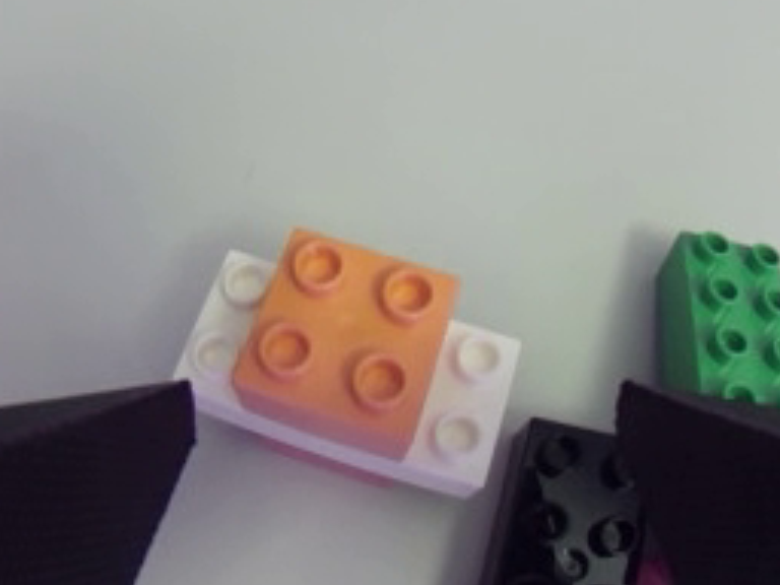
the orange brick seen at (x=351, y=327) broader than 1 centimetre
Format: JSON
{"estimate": true}
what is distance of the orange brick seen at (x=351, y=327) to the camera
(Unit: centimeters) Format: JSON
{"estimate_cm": 11}
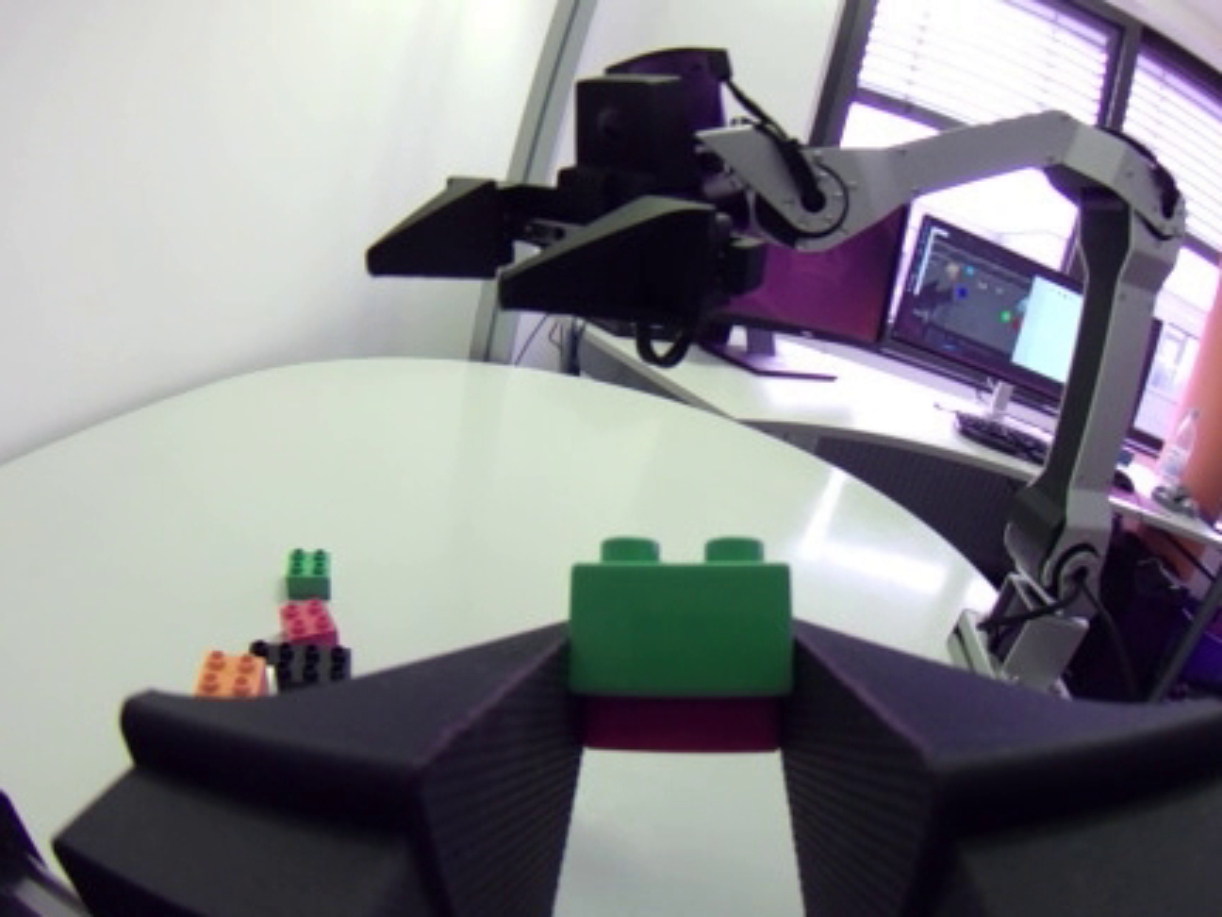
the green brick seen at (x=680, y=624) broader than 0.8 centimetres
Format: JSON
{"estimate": true}
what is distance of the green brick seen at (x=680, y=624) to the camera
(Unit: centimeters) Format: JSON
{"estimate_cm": 9}
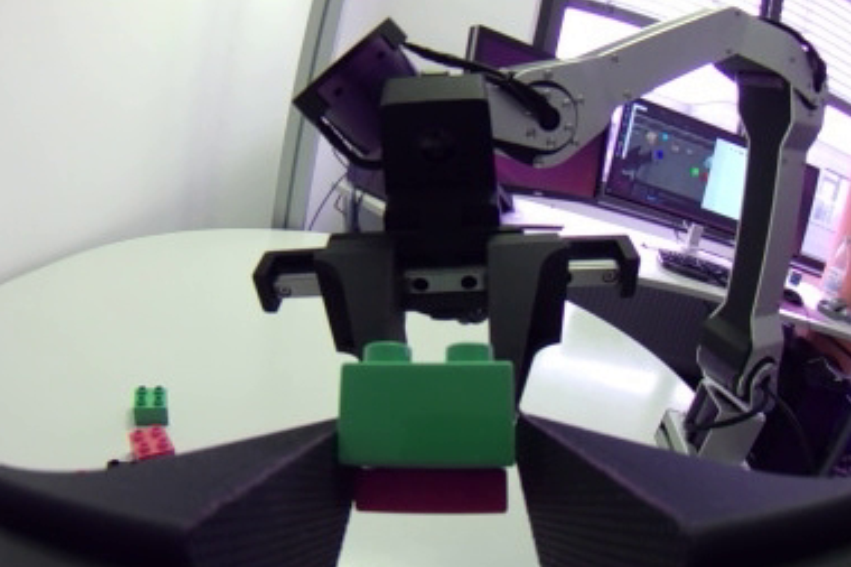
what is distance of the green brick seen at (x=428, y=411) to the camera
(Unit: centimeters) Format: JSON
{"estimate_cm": 9}
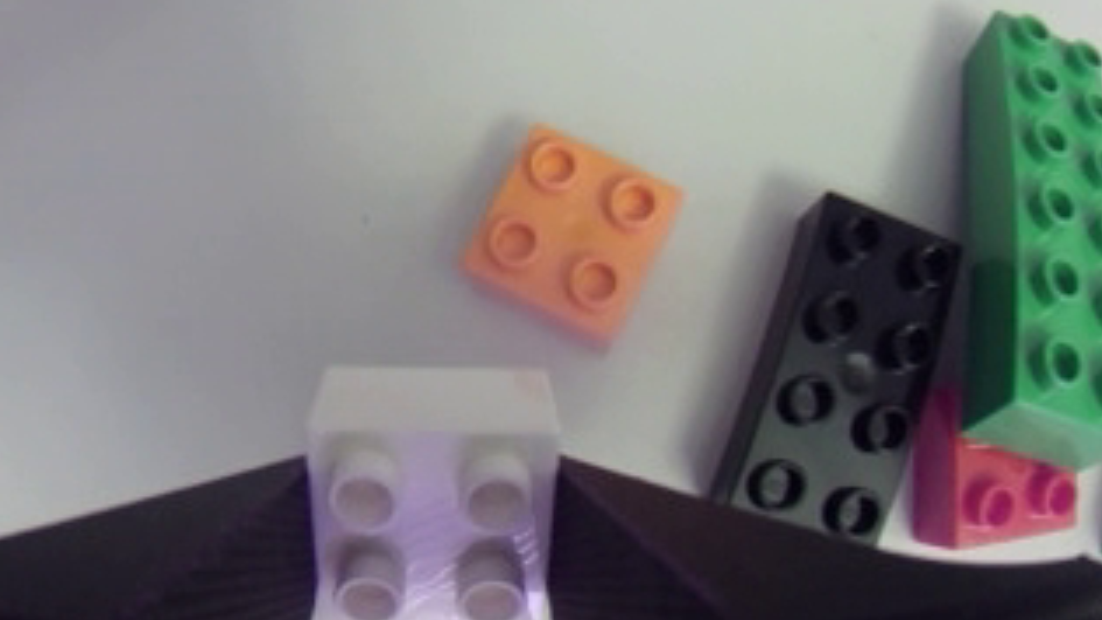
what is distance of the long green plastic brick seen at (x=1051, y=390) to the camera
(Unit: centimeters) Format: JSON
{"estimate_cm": 10}
